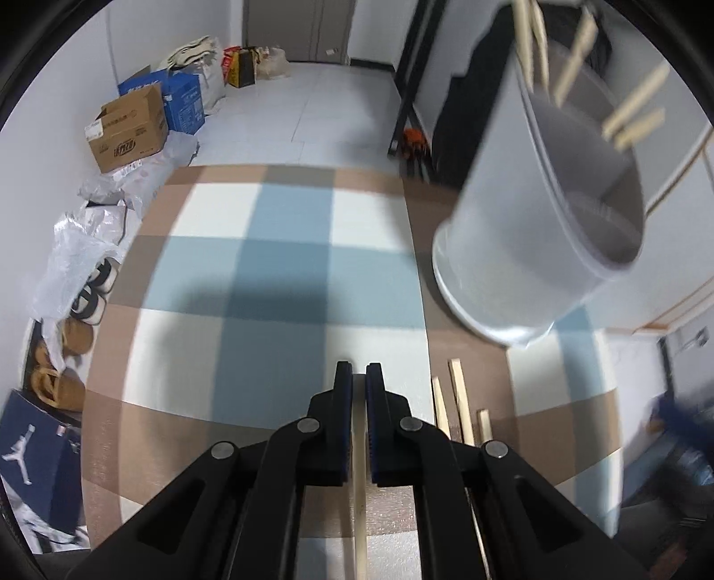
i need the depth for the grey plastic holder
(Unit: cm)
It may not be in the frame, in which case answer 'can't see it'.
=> 10.2 centimeters
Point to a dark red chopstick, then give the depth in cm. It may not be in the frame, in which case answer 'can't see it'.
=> can't see it
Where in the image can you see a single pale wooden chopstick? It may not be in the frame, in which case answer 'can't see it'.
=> <359, 513>
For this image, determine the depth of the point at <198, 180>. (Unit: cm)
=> 20.0 centimeters
